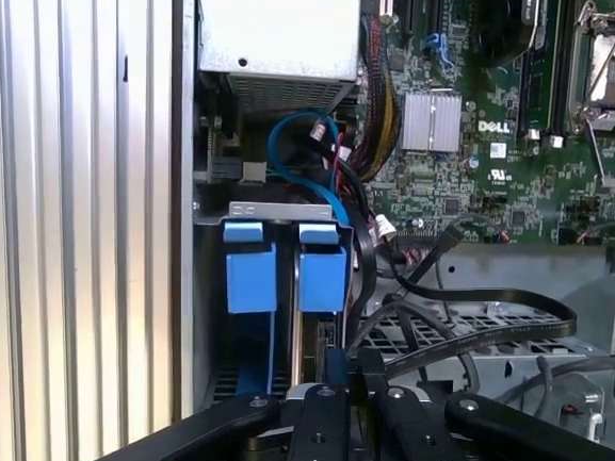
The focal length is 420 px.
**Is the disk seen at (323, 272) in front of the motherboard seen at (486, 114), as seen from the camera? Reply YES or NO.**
YES

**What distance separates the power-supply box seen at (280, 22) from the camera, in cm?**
16.3

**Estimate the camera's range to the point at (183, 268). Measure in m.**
0.165

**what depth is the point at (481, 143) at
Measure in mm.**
324

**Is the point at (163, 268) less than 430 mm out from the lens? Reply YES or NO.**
YES

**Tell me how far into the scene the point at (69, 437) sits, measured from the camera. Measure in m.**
0.334

